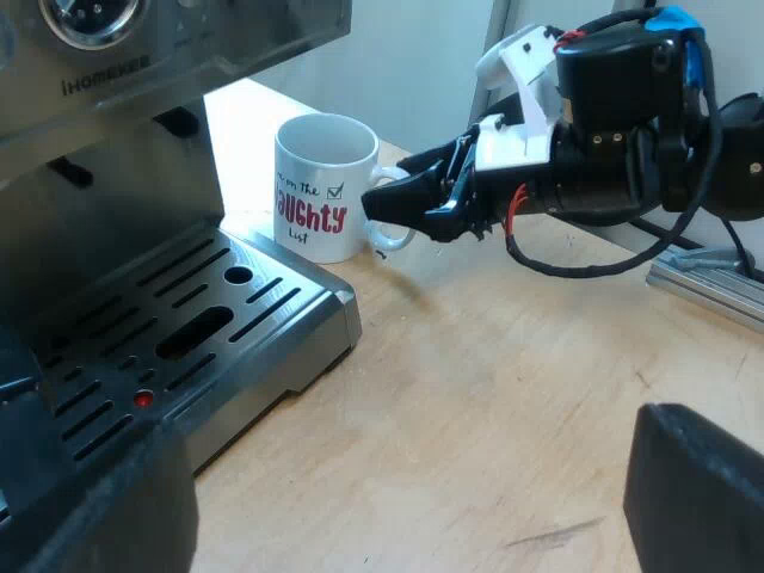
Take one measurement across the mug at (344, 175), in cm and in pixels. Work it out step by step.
Physical size ≈ 11.7 cm
Edges: (344, 116), (344, 259)
Size in pixels = 259 − 116 = 143 px
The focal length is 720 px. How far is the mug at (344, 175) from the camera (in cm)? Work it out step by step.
Distance = focal length × physical size ÷ size in pixels = 720 × 11.7 ÷ 143 = 58.9 cm
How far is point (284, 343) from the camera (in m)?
0.445
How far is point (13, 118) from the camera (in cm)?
24.3
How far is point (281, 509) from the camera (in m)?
0.420
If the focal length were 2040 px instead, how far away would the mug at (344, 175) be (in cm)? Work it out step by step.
Distance = focal length × physical size ÷ size in pixels = 2040 × 11.7 ÷ 143 = 166.9 cm
